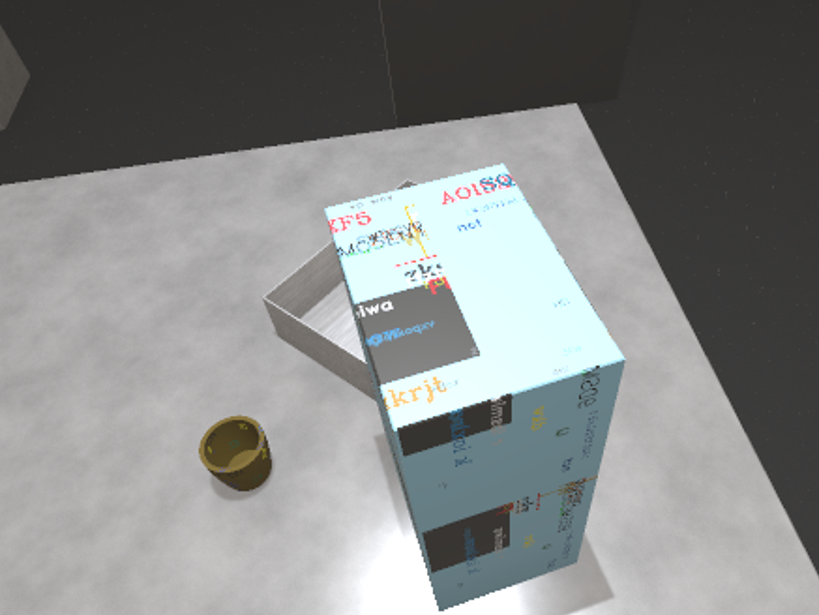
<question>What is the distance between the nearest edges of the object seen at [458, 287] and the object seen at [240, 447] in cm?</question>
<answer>9.0 centimetres</answer>
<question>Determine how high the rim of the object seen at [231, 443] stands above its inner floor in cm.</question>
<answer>4.0 centimetres</answer>
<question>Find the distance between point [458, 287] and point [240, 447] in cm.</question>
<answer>31.1 centimetres</answer>
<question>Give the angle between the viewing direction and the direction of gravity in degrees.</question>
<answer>42 degrees</answer>
